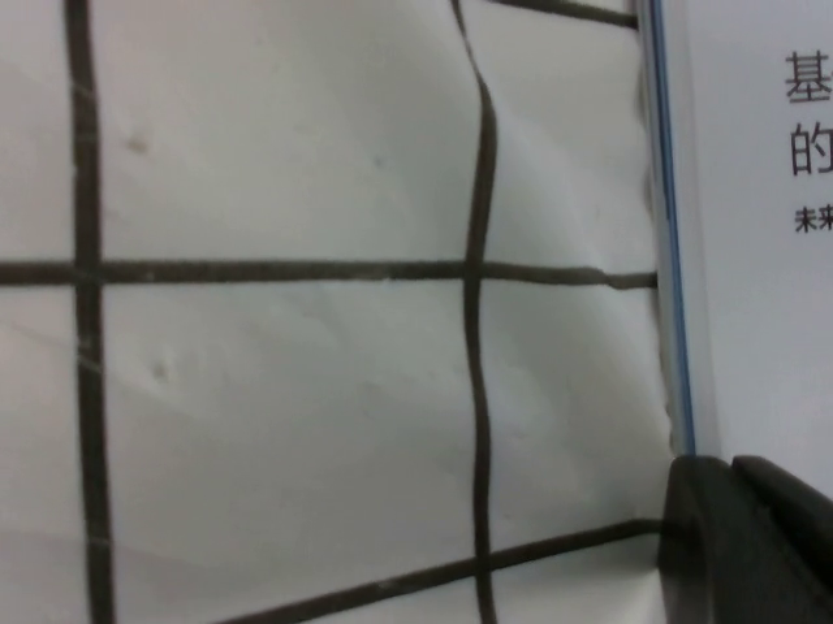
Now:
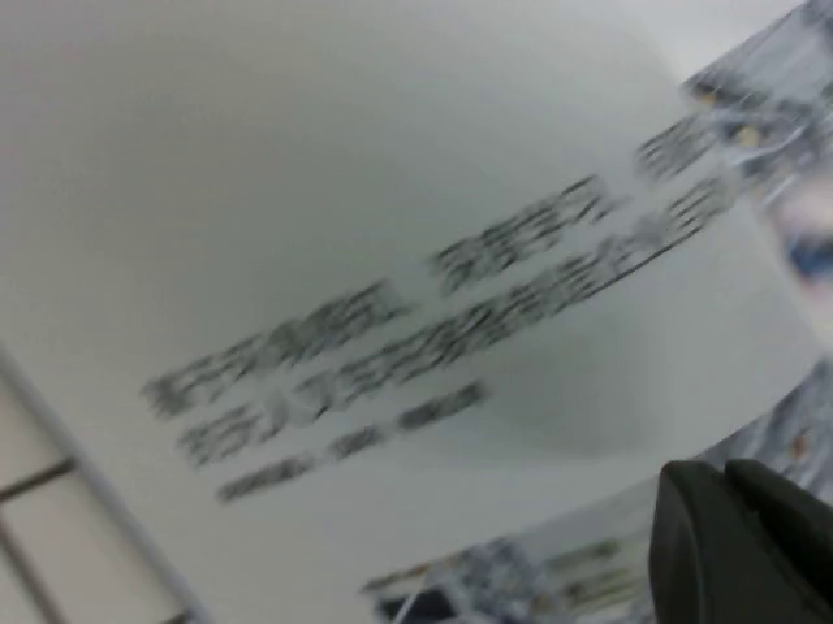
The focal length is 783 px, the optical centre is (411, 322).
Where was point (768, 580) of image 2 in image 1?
on the gripper
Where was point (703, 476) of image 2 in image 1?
on the gripper
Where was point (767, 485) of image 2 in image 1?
on the gripper
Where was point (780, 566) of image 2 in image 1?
on the gripper
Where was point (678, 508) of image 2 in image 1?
on the gripper
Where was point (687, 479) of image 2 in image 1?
on the gripper
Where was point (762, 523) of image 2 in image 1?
on the gripper
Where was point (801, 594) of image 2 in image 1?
on the gripper
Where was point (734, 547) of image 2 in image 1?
on the gripper
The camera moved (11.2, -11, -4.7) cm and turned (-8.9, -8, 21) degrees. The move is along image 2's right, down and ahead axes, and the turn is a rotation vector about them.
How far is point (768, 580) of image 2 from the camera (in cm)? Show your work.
In image 1: it moves with the camera, so can't triangulate
Depth by eye: about 7.9 cm
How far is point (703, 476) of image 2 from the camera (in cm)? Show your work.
In image 1: it moves with the camera, so can't triangulate
Depth by eye: about 10.4 cm
